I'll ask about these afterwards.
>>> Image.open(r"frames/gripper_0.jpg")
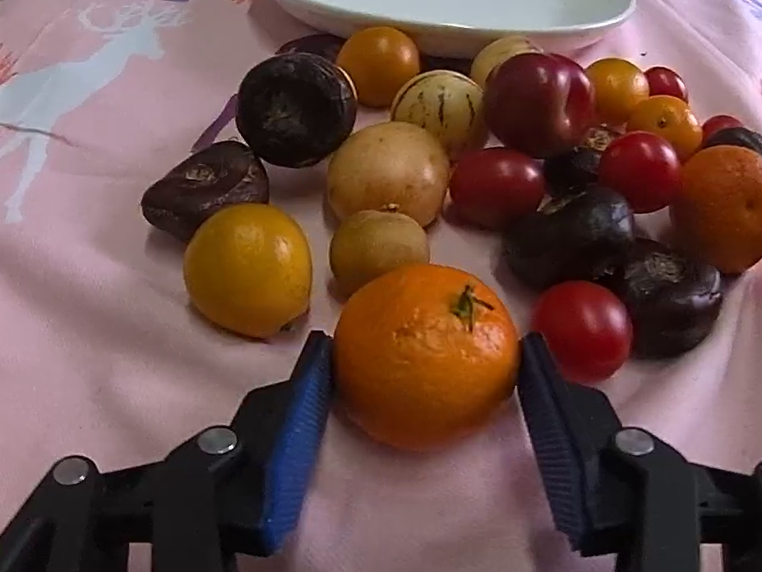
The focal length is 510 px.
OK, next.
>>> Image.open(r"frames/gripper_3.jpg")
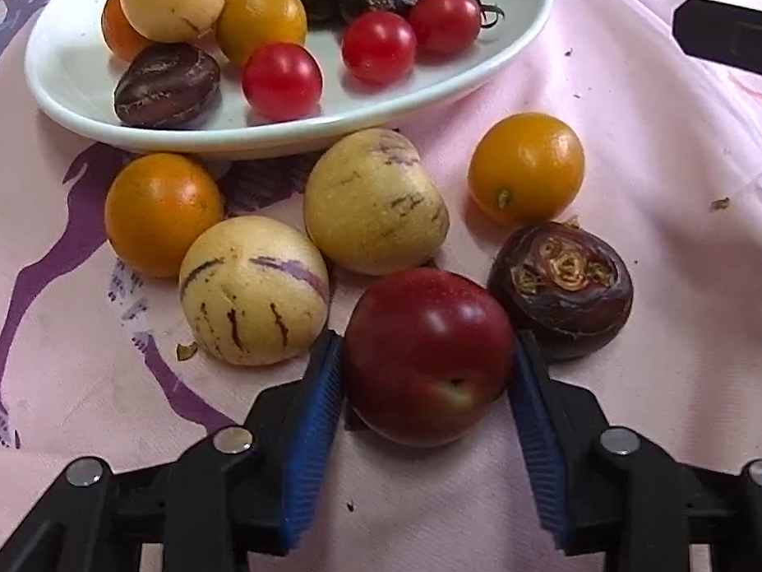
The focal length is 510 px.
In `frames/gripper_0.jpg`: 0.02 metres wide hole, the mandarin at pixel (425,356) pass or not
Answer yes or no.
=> no
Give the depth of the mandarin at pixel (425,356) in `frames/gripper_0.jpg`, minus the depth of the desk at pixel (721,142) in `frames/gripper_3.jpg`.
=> -0.08 metres
